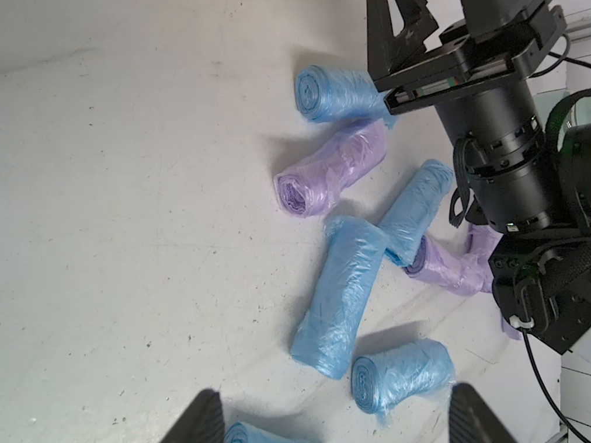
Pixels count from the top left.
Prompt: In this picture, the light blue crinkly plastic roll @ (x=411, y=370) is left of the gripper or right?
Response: right

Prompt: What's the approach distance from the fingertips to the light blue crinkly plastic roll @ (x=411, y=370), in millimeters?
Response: 174

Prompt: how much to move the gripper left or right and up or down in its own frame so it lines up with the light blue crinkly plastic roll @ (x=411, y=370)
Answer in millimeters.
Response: right by 75, down by 209

